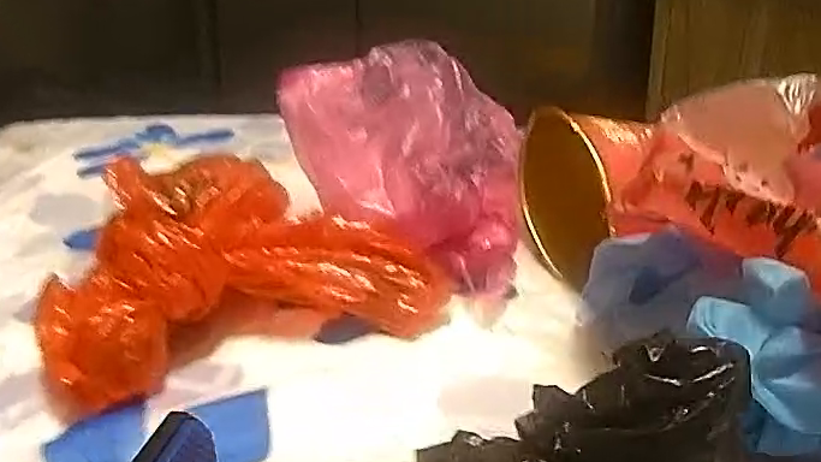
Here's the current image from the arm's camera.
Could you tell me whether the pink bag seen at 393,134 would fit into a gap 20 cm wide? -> yes
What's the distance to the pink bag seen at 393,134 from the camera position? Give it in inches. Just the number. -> 11.4
